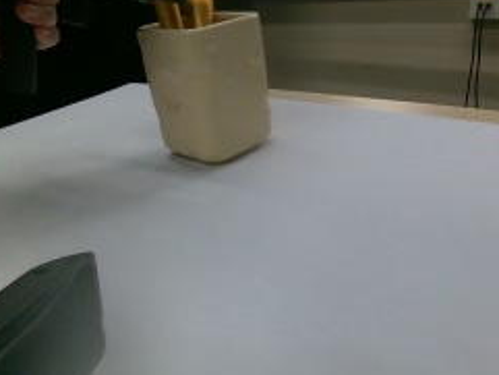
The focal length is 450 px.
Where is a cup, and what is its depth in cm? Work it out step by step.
Position in the image: (210, 88)
Edge pixels: (199, 29), (222, 161)
Apparent span = √((222 - 199)² + (161 - 29)²) = 134 px
True span ≈ 10.2 cm
Depth = focal length · true span / apparent span = 450 · 10.2 / 134 = 34.3 cm
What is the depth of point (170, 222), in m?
0.310
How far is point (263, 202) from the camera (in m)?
0.321
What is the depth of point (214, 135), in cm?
36.6
